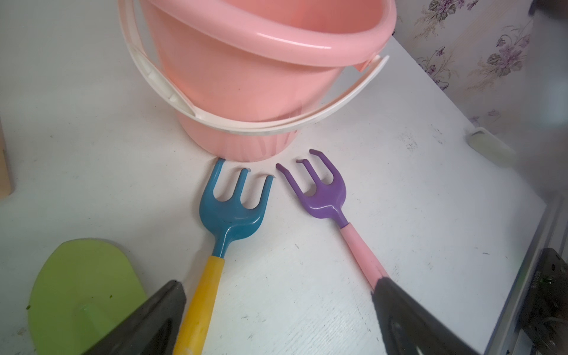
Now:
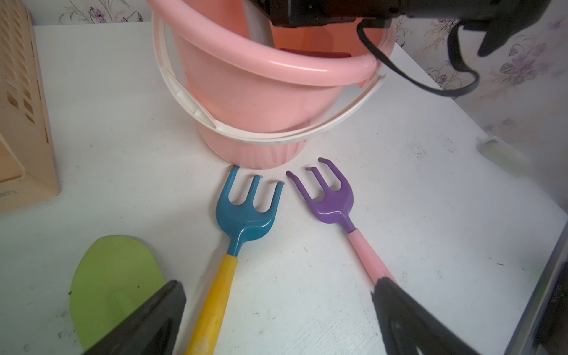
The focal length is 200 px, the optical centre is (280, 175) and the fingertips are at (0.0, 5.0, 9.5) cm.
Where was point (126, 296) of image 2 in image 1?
[97, 308]
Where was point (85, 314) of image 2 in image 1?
[47, 330]
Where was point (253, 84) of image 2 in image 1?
[239, 63]
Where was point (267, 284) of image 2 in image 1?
[256, 285]
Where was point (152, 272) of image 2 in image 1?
[127, 279]
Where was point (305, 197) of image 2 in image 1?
[296, 191]
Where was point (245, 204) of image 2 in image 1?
[232, 200]
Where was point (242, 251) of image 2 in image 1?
[229, 252]
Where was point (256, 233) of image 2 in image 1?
[244, 231]
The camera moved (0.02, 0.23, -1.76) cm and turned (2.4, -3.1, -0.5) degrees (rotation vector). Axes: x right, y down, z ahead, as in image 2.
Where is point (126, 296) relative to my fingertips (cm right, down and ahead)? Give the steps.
Match in image 1: (97, 308)
Lens distortion: small
With the camera's turn undone = (97, 308) rotated by (-2.4, 3.1, 0.5) degrees = (110, 312)
Shift in x = 110 - 126 = -16 px
Pixels from centre = 110 - 280 = -170 px
Depth = (focal length * move right - pixels from centre * move ahead) / shift = (200 * 0.02 - (-170) * (-1.76)) / (-16) = (4 - 299.2) / (-16) = -295.2 / (-16) = 18.4 cm
Right of the camera: about -14.2 cm
Down from the camera: about 10.5 cm
From the fingertips = (right, down, depth) - fingertips = (-14.2, 10.5, 18.4) - (0.0, 5.0, 9.5) = (-14.2, 5.5, 8.9) cm
If I closed now, would that point be between the fingertips? no
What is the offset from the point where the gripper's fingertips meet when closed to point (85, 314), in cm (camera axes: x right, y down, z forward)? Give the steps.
Match in image 1: (47, 330)
Lens distortion: small
With the camera's turn undone = (47, 330) rotated by (-2.4, 3.1, 0.5) degrees = (63, 332)
Shift in x = 63 - 85 = -22 px
Pixels from centre = 63 - 280 = -217 px
Depth = (focal length * move right - pixels from centre * move ahead) / shift = (200 * 0.02 - (-217) * (-1.76)) / (-22) = (4 - 381.92) / (-22) = -377.92 / (-22) = 17.2 cm
Right of the camera: about -16.9 cm
Down from the camera: about 11.3 cm
From the fingertips = (right, down, depth) - fingertips = (-16.9, 11.3, 17.2) - (0.0, 5.0, 9.5) = (-16.9, 6.3, 7.7) cm
If I closed now, would that point be between the fingertips? no
